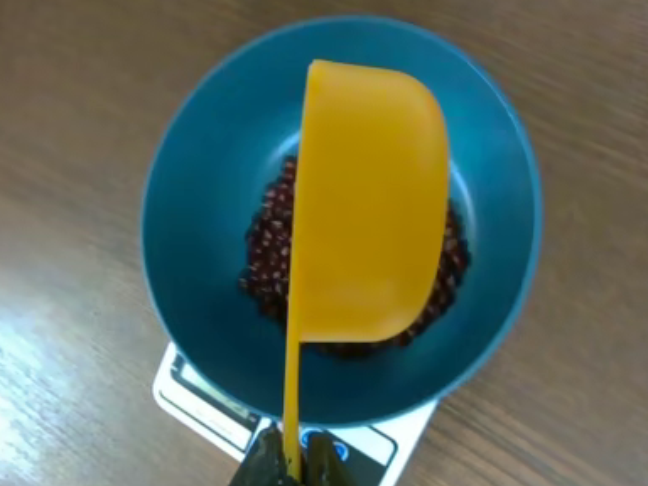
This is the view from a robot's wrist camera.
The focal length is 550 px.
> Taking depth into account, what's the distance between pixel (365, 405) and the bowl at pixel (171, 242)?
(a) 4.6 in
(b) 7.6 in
a
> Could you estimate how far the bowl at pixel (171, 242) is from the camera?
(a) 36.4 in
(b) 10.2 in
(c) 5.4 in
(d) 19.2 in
b
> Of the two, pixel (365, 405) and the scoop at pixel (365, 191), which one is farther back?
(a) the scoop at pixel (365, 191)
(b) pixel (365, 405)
b
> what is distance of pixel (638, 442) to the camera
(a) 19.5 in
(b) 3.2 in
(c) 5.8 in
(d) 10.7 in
d
